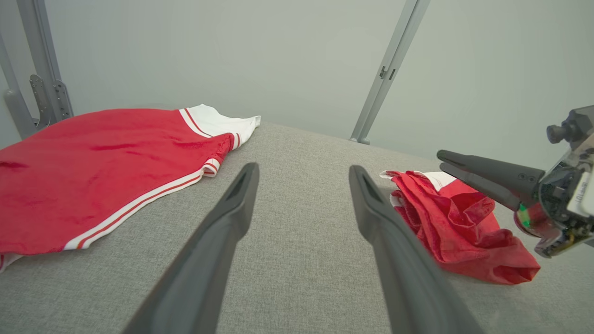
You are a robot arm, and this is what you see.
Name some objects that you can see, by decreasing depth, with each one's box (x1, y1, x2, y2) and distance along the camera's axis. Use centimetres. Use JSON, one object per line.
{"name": "red and white shirt", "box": [380, 171, 540, 284], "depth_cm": 23.7}
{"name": "red and white shirt", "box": [0, 105, 260, 272], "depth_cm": 20.9}

